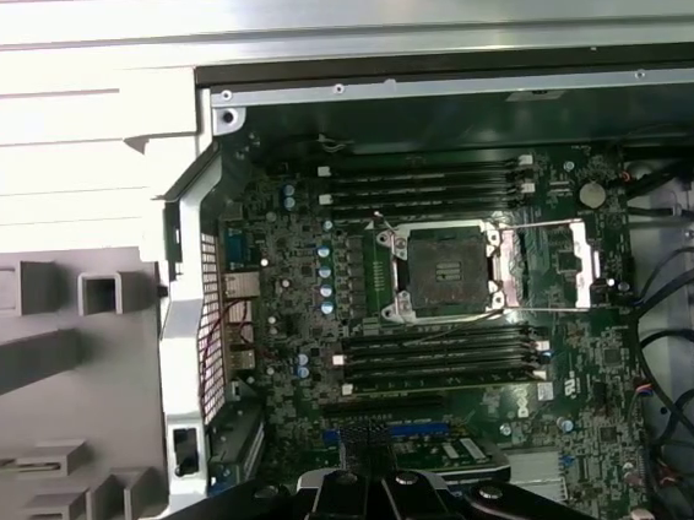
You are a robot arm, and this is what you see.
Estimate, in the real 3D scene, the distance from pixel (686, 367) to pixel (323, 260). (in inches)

11.8 inches

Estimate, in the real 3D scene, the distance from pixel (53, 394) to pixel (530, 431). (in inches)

14.3 inches

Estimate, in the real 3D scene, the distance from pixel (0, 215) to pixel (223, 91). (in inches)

10.8 inches

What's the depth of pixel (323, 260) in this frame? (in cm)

36.1 centimeters

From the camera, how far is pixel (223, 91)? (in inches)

8.4 inches

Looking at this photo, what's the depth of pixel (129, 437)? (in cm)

36.7 centimeters

